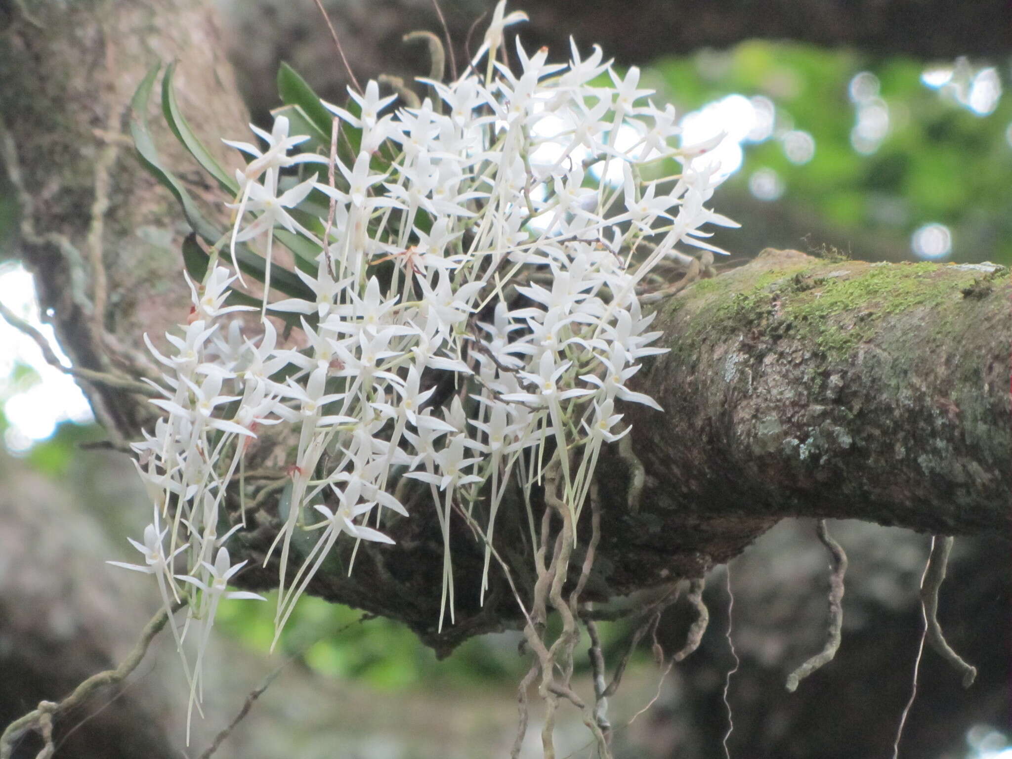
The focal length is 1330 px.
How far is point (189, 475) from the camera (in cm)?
35.1
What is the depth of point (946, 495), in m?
0.306
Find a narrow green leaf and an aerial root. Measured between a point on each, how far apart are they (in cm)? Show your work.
Narrow green leaf: pixel (156, 160), depth ≈ 39.7 cm
Aerial root: pixel (833, 610), depth ≈ 38.0 cm
Offset across the image ≈ 23.7 cm
Depth offset = 39.7 - 38.0 = 1.7 cm
Straight-line distance = sqrt(offset across the image^2 + depth offset^2) = sqrt(23.7^2 + 1.7^2) = 23.8 cm
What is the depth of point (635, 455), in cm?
37.5
